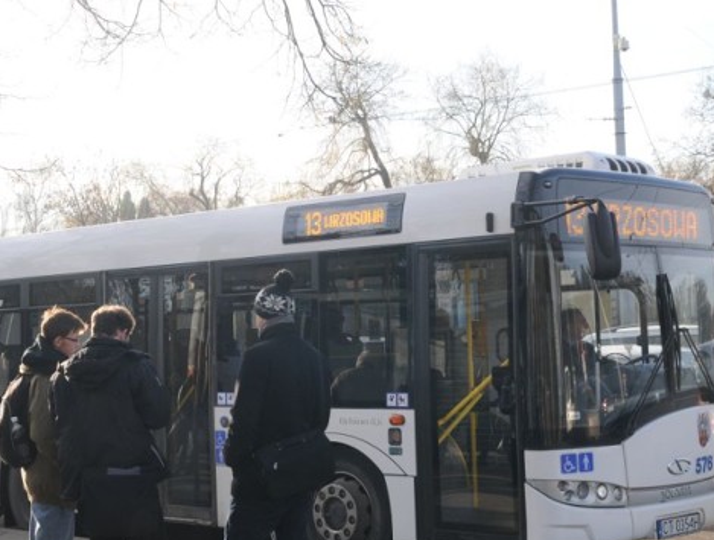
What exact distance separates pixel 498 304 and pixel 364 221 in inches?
54.8

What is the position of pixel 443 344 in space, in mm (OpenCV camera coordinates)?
(603, 518, 8361)

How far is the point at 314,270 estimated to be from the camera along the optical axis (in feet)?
30.1

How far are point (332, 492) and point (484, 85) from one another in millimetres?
40012

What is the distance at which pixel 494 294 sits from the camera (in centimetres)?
810

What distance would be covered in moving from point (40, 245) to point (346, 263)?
3770 mm

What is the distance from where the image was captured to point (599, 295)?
26.2 feet

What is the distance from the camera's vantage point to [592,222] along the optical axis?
293 inches

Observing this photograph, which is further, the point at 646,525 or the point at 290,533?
the point at 646,525

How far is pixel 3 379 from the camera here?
1136 cm

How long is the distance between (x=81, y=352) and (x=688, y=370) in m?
4.53

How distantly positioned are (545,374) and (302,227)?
8.09ft

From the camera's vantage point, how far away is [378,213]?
8.88 metres

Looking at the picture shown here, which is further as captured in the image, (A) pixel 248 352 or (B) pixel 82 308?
(B) pixel 82 308

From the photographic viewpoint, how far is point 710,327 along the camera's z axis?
8.77m

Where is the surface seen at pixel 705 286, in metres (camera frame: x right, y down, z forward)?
(2.56, 0.12, 8.87)

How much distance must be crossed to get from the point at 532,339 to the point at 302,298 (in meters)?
2.11

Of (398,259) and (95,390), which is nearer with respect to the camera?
(95,390)

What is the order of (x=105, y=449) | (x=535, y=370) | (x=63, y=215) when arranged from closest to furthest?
(x=105, y=449)
(x=535, y=370)
(x=63, y=215)

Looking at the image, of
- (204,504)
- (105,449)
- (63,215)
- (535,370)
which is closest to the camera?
(105,449)

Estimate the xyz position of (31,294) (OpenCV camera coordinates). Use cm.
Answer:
(-308, 23, 1132)

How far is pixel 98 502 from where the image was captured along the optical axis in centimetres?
556

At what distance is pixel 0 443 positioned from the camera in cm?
617
